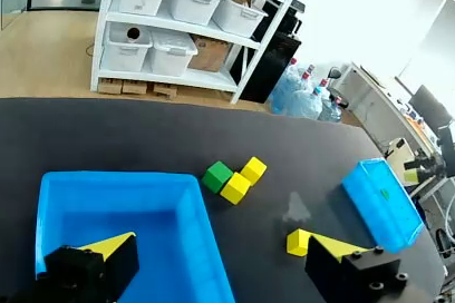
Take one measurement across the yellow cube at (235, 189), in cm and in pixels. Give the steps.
Physical size ≈ 4.1 cm
Endpoints: (227, 200), (244, 177)
Apparent size = √((244 − 227)² + (200 − 177)²) = 29 px
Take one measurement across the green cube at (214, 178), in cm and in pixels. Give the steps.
Physical size ≈ 4.1 cm
Endpoints: (207, 187), (225, 166)
Apparent size = √((225 − 207)² + (187 − 166)²) = 28 px
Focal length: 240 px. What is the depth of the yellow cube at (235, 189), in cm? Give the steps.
Distance = focal length × physical size ÷ apparent size = 240 × 4.1 ÷ 29 = 33.9 cm
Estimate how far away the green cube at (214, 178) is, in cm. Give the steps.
Distance = focal length × physical size ÷ apparent size = 240 × 4.1 ÷ 28 = 35.1 cm
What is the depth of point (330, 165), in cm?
53.7
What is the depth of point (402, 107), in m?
2.059
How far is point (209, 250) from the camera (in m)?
0.220
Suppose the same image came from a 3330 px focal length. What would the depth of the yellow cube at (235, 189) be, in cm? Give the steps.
Distance = focal length × physical size ÷ apparent size = 3330 × 4.1 ÷ 29 = 470.8 cm
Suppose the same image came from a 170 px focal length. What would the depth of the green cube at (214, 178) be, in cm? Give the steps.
Distance = focal length × physical size ÷ apparent size = 170 × 4.1 ÷ 28 = 24.9 cm
